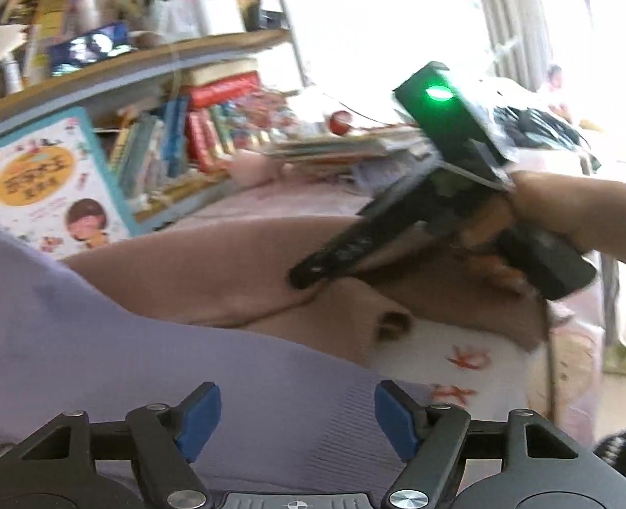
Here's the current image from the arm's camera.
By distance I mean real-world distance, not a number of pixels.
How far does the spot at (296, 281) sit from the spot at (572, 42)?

406.0 centimeters

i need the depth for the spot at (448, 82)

18.8 centimeters

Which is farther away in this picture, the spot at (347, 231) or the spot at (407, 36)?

the spot at (407, 36)

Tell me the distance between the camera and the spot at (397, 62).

171.8 centimeters

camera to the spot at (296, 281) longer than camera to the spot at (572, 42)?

no

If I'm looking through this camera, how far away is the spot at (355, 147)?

56.5 centimeters

